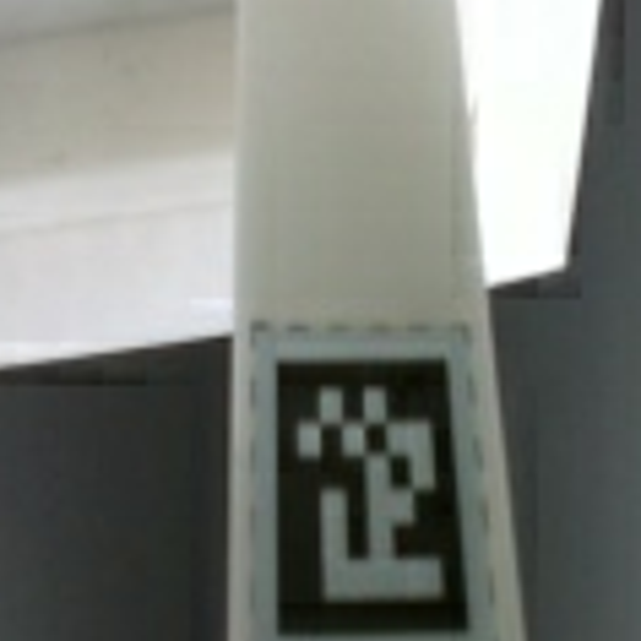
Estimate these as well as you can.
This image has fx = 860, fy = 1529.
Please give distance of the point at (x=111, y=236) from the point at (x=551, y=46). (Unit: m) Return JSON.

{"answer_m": 0.085}

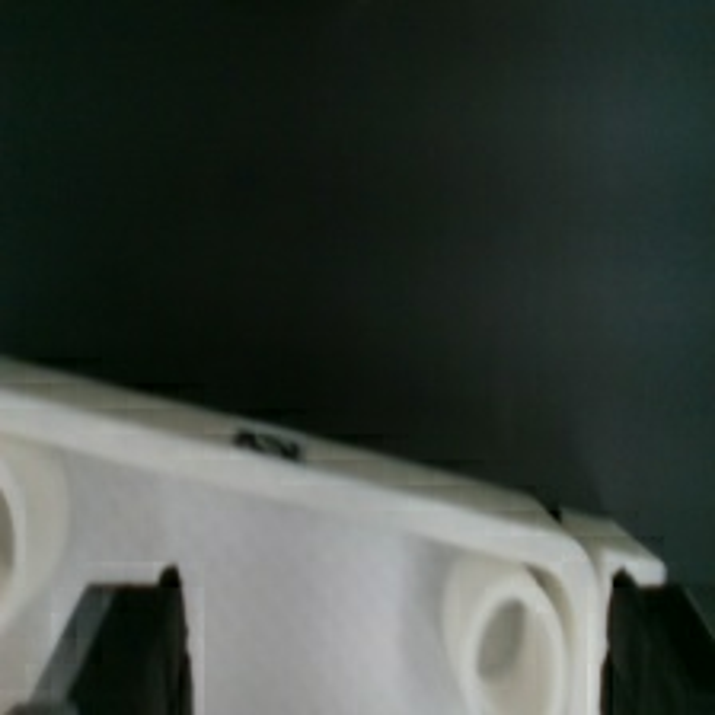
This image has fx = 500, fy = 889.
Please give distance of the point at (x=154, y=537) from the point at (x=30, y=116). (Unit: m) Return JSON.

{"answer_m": 0.089}

